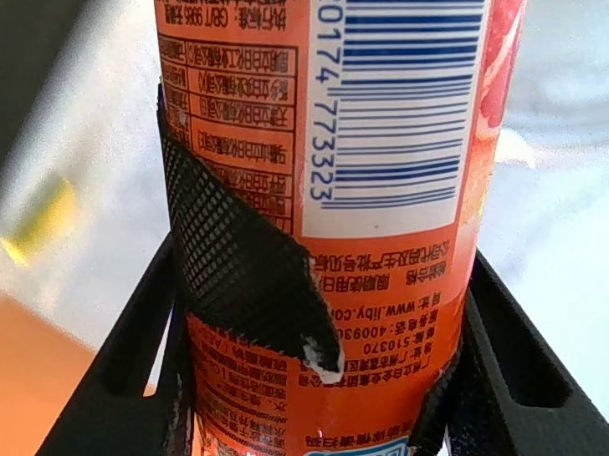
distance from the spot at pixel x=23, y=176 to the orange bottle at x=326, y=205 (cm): 53.1
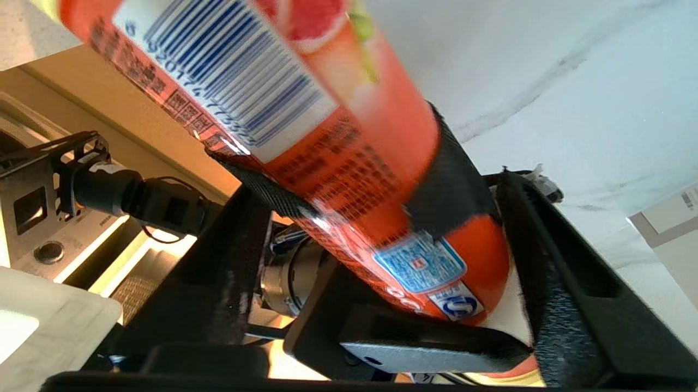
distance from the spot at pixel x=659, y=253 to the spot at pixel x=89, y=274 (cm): 133.4
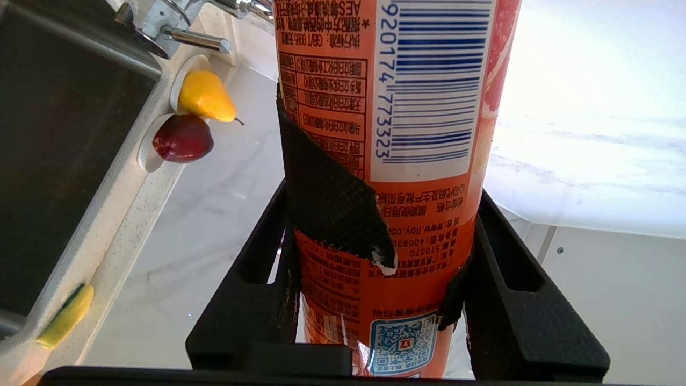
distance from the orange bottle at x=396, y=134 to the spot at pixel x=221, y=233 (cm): 61.5
